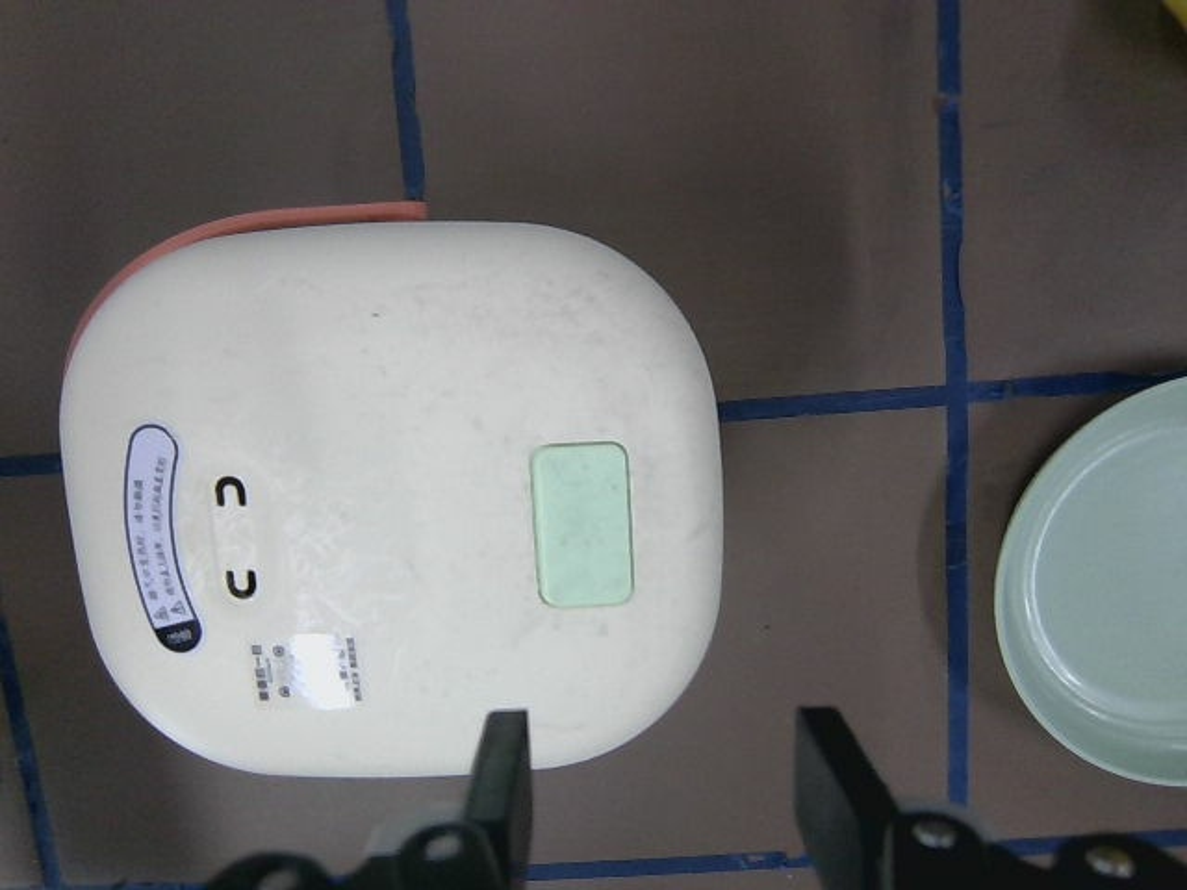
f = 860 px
I'm curious how long the button near x=581, y=525 is. (Unit: centimetres) Use a full sentence.

The longest measurement of the button near x=581, y=525 is around 4.4 cm.

To pick up the button near x=581, y=525, how wide is it across, in centimetres? Use a full sentence.

The physical width of the button near x=581, y=525 comes out to 2.5 cm.

How far is the button near x=581, y=525 from me, looking through this camera, in centimetres? Use a full sentence.

The button near x=581, y=525 is at a depth of 22.6 cm.

